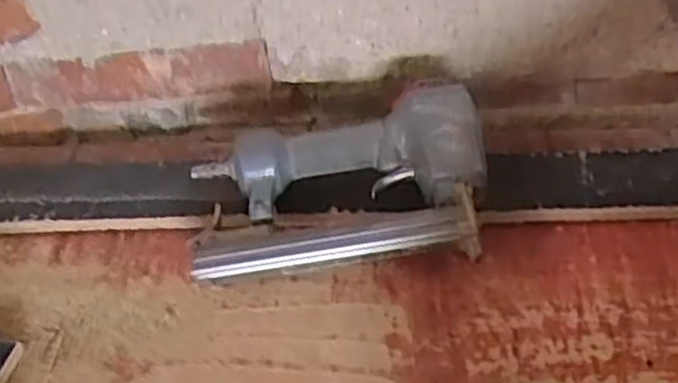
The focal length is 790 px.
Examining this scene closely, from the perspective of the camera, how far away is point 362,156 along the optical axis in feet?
2.13

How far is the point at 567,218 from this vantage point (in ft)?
2.11

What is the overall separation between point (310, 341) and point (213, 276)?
86 millimetres

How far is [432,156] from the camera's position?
2.027 ft

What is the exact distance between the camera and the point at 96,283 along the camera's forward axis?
2.061 ft

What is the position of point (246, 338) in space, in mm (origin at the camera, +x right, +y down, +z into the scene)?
(-68, 107, 580)

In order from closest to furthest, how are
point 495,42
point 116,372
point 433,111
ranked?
point 116,372 < point 433,111 < point 495,42

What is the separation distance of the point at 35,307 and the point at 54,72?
0.763 ft

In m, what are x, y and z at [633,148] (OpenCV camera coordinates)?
(0.259, -0.038, 0.701)

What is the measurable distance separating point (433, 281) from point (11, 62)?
0.43 meters

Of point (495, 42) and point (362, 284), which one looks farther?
point (495, 42)

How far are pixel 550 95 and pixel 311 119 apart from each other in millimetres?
229

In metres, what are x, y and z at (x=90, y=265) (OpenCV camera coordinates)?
(-0.202, 0.060, 0.640)

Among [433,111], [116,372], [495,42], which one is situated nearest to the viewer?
[116,372]

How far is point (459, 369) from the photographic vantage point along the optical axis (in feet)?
1.81

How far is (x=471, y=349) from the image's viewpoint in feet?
1.85

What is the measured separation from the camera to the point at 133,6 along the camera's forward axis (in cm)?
68.0

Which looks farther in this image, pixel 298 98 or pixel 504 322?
pixel 298 98

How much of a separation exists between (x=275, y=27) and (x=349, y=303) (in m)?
0.25

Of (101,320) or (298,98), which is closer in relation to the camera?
(101,320)

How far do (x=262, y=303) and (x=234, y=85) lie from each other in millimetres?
240

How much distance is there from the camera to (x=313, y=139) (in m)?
0.65

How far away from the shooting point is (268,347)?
0.57 meters
